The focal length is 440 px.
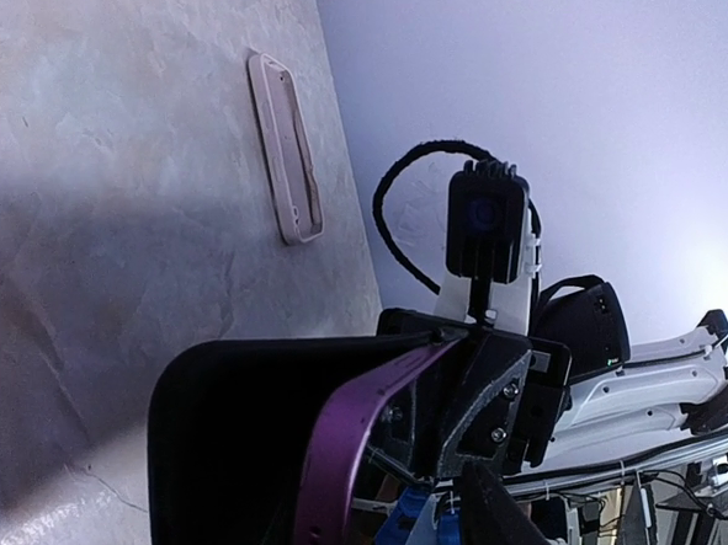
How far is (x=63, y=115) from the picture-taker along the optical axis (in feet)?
0.421

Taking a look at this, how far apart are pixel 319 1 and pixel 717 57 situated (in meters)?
0.657

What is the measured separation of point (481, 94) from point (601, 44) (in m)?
0.212

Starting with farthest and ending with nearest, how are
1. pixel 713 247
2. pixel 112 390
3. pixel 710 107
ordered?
pixel 713 247 > pixel 710 107 > pixel 112 390

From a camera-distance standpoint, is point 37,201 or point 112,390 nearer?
point 37,201

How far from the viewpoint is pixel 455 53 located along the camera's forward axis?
575mm

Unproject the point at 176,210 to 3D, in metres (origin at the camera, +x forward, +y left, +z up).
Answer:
(0.196, 0.090, 0.029)

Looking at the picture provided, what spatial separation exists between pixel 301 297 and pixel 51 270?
0.218 meters

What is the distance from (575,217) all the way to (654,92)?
241mm

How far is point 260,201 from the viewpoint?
0.288 meters

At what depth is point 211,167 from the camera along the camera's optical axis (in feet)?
0.760

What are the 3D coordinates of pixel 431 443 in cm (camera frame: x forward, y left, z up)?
(13.3, -2.2, -5.6)

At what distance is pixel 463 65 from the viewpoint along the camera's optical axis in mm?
577

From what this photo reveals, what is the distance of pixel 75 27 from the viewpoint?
13.1 cm

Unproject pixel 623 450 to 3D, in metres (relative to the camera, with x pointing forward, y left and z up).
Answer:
(0.641, -0.465, -0.323)

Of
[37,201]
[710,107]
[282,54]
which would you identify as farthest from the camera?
[710,107]

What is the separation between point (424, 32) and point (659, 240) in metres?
0.483

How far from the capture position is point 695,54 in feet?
1.597

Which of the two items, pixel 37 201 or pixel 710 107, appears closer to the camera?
pixel 37 201

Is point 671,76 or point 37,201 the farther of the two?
point 671,76

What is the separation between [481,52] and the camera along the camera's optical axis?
1.861 ft

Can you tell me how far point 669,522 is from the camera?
9.377 feet

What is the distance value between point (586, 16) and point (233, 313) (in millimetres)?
645
